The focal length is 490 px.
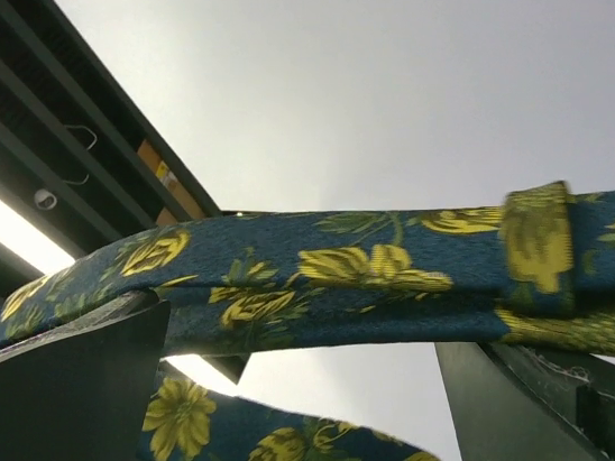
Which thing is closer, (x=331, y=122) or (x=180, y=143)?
(x=331, y=122)

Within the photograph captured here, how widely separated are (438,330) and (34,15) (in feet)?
5.607

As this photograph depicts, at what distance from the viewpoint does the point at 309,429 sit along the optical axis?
193mm

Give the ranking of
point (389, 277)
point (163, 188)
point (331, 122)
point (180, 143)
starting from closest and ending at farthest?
point (389, 277) < point (331, 122) < point (180, 143) < point (163, 188)

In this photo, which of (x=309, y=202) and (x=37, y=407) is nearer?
(x=37, y=407)

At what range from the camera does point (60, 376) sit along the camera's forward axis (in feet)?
0.279

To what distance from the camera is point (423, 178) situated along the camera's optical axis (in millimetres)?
901

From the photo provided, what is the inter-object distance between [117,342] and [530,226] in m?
0.091

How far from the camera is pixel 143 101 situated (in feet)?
3.415

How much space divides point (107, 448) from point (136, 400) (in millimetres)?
18

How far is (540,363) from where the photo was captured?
0.279ft

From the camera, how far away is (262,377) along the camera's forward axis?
3.243 feet

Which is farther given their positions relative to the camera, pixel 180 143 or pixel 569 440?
pixel 180 143

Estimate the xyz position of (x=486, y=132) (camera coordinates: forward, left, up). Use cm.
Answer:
(75.2, -27.6, 15.1)

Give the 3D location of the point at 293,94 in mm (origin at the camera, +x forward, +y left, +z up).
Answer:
(843, 24, 234)

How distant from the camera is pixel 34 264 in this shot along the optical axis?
1476 mm

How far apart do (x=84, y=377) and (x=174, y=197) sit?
185.4 centimetres

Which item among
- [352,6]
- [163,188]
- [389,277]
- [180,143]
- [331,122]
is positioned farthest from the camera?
[163,188]

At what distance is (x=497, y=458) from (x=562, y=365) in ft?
0.093

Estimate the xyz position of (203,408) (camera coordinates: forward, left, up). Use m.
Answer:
(0.206, 0.044, -0.076)

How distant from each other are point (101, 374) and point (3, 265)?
5.110ft

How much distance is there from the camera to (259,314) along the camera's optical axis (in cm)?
11.7

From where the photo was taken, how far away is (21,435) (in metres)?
0.073
